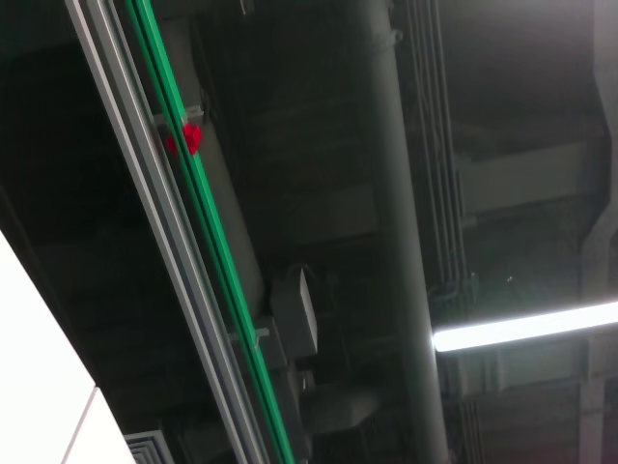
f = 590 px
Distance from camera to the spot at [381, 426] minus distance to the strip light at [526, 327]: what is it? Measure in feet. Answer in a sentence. The camera's distance to the spot at [381, 426] is greater than its distance to the strip light at [526, 327] by 2.6ft.
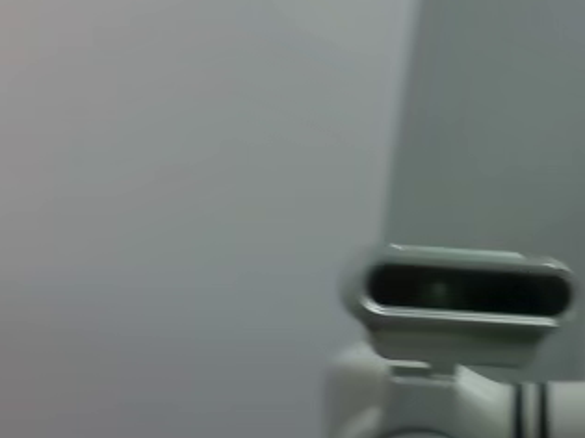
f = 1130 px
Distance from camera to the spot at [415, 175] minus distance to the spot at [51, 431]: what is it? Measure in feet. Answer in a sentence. The camera's distance to the spot at [415, 175] is greater than its distance to the spot at [51, 431] by 2.1ft.
